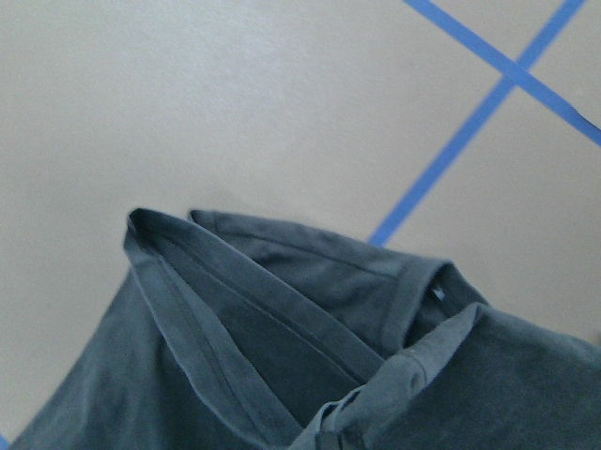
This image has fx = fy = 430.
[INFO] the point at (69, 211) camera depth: 0.291 m.
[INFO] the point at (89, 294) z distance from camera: 0.285 m.
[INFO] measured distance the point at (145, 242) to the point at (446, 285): 0.185 m.
